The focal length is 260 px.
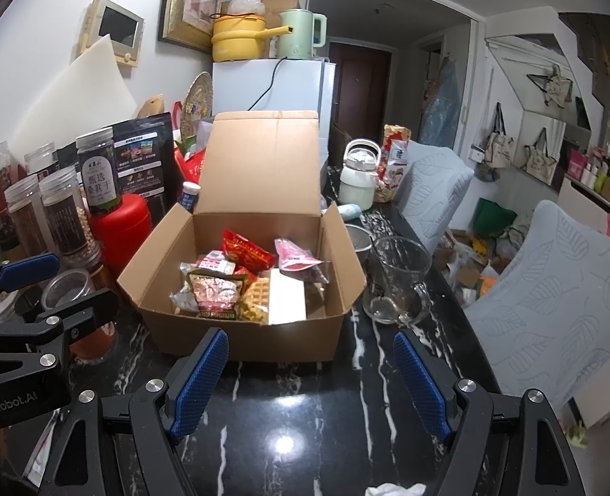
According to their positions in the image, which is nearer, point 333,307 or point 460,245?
point 333,307

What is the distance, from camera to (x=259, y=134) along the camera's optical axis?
1.625 ft

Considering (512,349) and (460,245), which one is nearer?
(512,349)

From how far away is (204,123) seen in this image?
0.586 meters

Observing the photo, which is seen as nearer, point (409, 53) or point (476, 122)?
point (476, 122)

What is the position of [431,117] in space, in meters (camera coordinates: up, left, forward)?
(1.103, -1.039, 1.808)

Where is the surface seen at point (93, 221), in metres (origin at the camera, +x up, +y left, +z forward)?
(0.042, 0.300, 0.282)

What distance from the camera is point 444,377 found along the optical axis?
7.9 centimetres

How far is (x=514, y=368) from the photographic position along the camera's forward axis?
427mm

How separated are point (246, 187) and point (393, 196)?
1.713ft

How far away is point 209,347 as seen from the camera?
10.1cm

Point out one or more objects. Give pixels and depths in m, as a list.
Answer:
- box (249,335): 0.263 m

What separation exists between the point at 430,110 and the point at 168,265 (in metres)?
2.246

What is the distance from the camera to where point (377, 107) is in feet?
11.104

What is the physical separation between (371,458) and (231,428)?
15.2 centimetres

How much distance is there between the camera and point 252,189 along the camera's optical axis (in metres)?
0.459

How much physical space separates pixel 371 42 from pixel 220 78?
318.8 centimetres

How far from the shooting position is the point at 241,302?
0.339 meters
